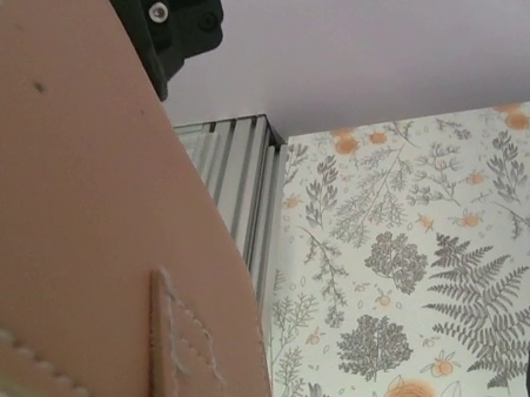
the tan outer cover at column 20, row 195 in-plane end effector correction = left 1.5 inches and up 1.7 inches
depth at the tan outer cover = 2.3 inches
